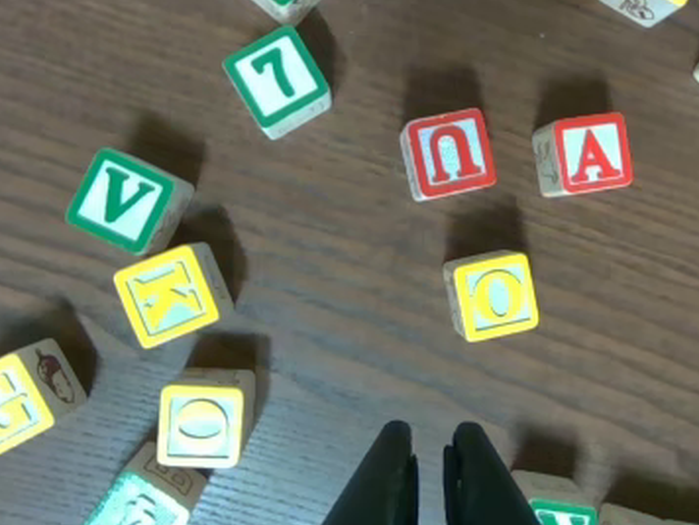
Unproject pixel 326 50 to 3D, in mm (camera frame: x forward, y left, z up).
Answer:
(267, 9, 89)

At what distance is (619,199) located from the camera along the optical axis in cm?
27.1

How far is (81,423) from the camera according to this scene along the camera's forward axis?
27.6 centimetres

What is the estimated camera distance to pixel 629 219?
0.889ft

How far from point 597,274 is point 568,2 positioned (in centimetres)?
12.0

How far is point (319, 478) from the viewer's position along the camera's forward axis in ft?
0.911

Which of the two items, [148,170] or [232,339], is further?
[232,339]

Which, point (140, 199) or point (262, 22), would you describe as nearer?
point (140, 199)

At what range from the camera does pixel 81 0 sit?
0.266 m

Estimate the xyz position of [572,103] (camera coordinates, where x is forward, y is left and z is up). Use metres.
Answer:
(0.268, -0.098, 0.070)

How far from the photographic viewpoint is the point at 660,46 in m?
0.267

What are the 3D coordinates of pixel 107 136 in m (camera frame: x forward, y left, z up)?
(0.269, 0.097, 0.051)

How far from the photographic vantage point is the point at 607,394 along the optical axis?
27.6 cm

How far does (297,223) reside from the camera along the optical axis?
0.889 ft

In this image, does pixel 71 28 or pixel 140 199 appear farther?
pixel 71 28

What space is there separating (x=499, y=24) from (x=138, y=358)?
0.678 ft

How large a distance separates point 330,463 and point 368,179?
121 millimetres

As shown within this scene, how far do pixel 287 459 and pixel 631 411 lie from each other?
0.499 feet

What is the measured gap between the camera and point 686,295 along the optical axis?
0.896 feet

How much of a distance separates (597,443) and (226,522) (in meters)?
0.163

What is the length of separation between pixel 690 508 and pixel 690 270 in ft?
0.358
